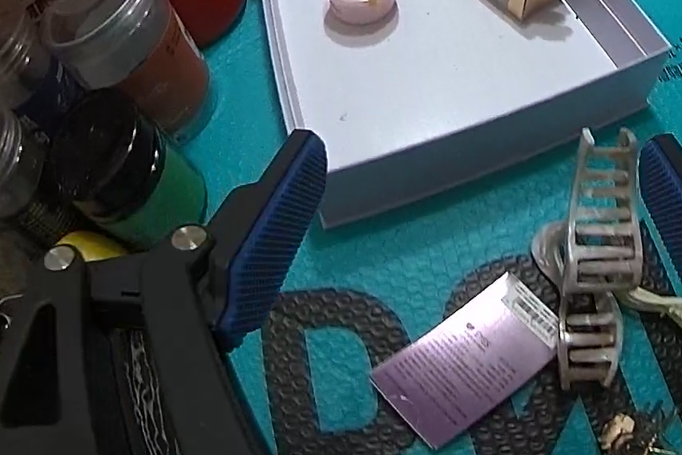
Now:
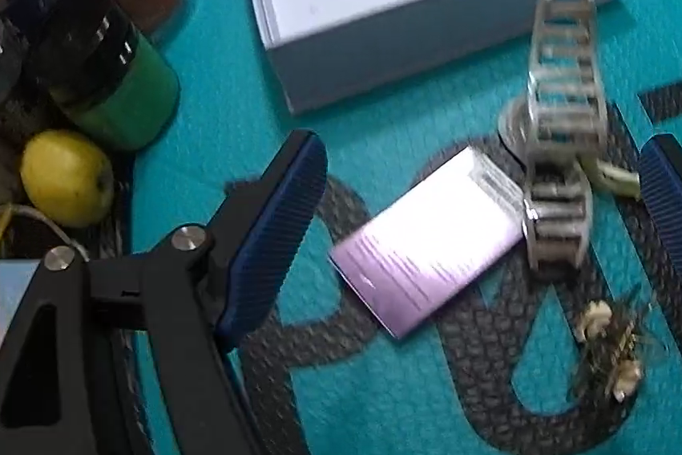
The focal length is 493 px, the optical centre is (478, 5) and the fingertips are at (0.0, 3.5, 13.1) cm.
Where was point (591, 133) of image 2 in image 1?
[627, 272]
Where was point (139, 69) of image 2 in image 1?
[167, 179]
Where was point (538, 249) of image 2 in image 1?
[571, 373]
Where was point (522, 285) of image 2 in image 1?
[551, 398]
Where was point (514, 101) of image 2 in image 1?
[548, 226]
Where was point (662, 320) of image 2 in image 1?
[681, 431]
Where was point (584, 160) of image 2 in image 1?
[617, 292]
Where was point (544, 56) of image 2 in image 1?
[584, 199]
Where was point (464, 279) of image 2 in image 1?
[498, 397]
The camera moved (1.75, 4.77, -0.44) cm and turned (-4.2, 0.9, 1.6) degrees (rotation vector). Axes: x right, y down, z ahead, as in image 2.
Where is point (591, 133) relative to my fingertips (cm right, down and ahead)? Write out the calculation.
Same point in image 1: (627, 272)
Lens distortion: too large to triangulate
Estimated depth ≈ 20.0 cm
Right of the camera ≈ 4.8 cm
Down from the camera ≈ 5.4 cm
Offset = (right, down, depth) - fingertips = (4.8, 5.4, 20.0) - (0.0, 3.5, 13.1) = (4.8, 1.9, 6.9) cm
If I closed now, would that point be between the fingertips? no
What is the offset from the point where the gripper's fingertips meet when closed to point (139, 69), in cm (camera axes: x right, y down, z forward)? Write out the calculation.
Same point in image 1: (167, 179)
Lens distortion: too large to triangulate
Estimated depth ≈ 21.9 cm
Right of the camera ≈ -18.3 cm
Down from the camera ≈ 3.4 cm
Offset = (right, down, depth) - fingertips = (-18.3, 3.4, 21.9) - (0.0, 3.5, 13.1) = (-18.3, -0.1, 8.8) cm
If I closed now, would that point be between the fingertips? no
